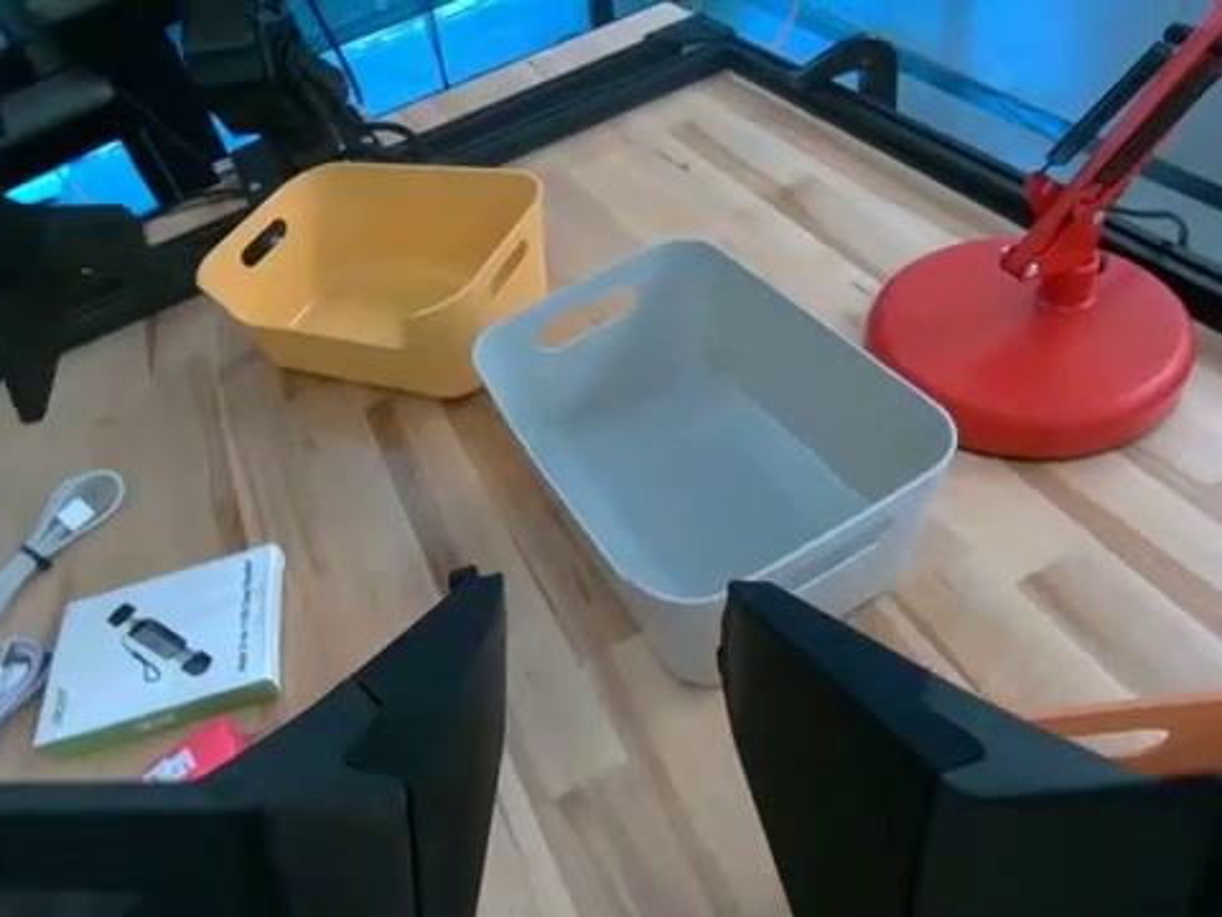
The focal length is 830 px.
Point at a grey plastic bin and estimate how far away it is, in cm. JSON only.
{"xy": [706, 472], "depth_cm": 42.3}
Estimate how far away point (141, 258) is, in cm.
63.9
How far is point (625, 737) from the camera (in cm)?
33.9
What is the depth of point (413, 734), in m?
0.065
